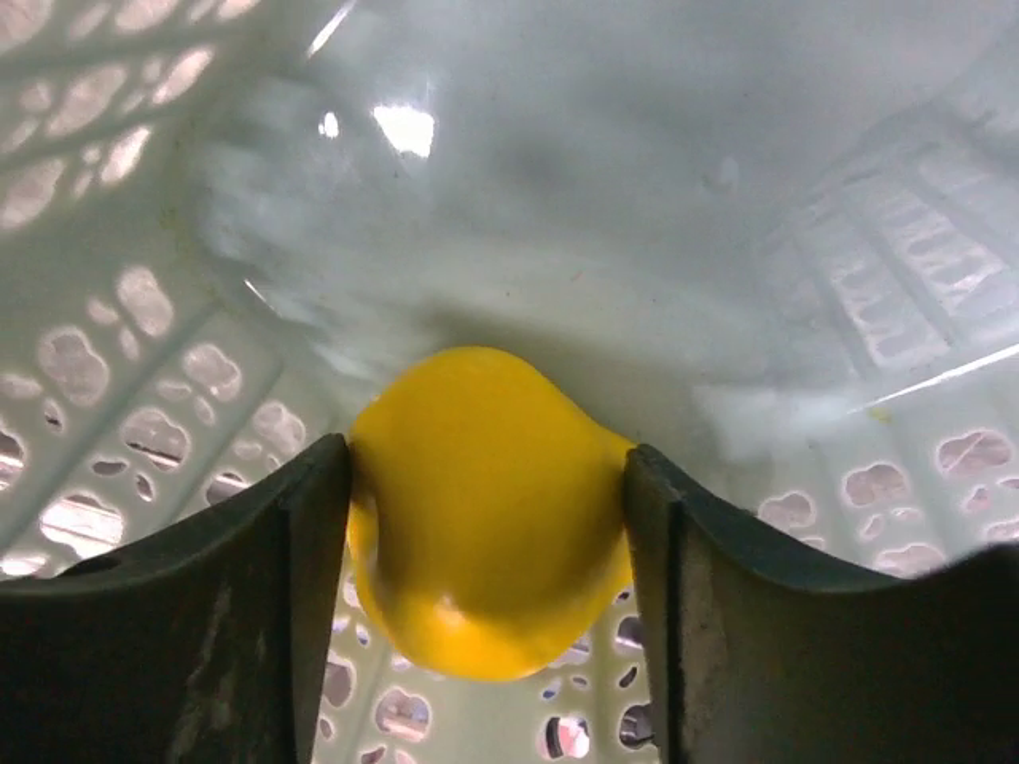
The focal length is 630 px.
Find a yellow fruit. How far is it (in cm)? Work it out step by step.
Position in the image: (476, 541)
Endpoints: (488, 680), (492, 349)
Apparent size = sqrt((492 - 488)^2 + (680 - 349)^2) = 331 px
Physical size: about 7.0 cm
Depth = focal length * physical size / apparent size = 630 * 7.0 / 331 = 13.3 cm
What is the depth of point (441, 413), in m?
0.133
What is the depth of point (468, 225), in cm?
14.5
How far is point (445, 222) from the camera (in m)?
0.145
